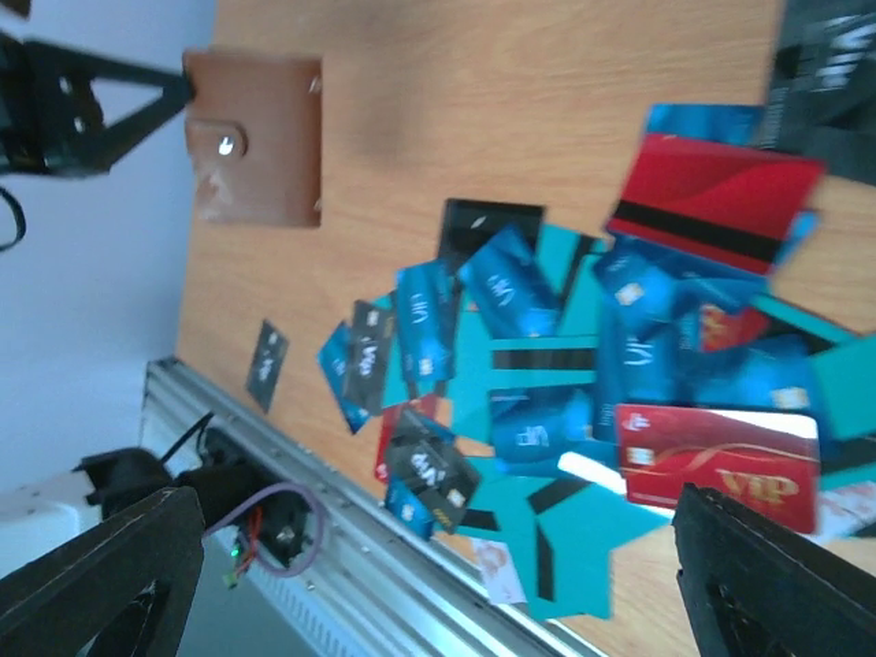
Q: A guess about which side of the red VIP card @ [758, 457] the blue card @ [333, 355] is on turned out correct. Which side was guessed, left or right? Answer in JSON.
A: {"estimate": "left"}
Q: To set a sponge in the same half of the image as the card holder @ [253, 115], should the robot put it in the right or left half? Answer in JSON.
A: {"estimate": "left"}
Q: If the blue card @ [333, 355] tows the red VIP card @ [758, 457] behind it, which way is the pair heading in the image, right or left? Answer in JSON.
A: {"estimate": "left"}
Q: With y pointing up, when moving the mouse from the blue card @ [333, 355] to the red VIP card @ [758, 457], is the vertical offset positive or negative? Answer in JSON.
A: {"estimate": "negative"}
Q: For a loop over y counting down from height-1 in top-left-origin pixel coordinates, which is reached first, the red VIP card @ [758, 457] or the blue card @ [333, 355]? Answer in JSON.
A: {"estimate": "the red VIP card"}
